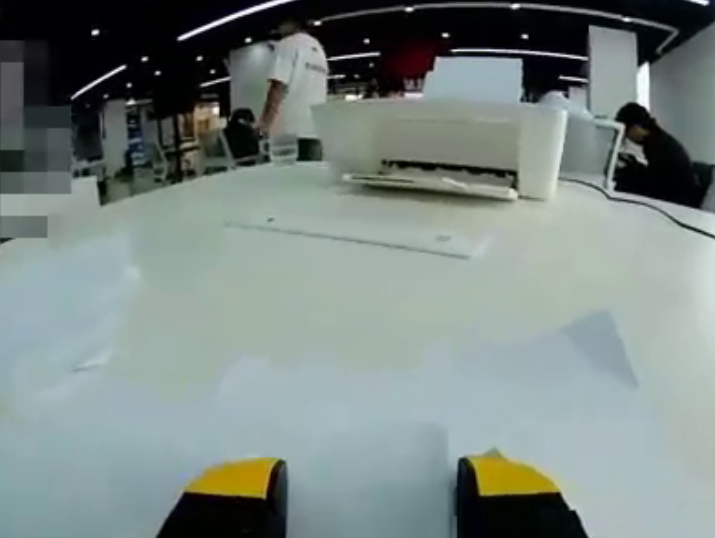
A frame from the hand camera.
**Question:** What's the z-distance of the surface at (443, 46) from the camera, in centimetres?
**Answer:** approximately 274 cm

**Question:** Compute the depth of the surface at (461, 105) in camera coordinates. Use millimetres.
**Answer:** approximately 532 mm

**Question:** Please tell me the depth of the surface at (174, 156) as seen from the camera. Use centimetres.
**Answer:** approximately 438 cm

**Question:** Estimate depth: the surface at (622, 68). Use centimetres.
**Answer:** approximately 363 cm

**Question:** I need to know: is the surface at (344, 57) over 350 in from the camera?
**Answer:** no

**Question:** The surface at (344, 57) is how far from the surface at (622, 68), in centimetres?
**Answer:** approximately 391 cm

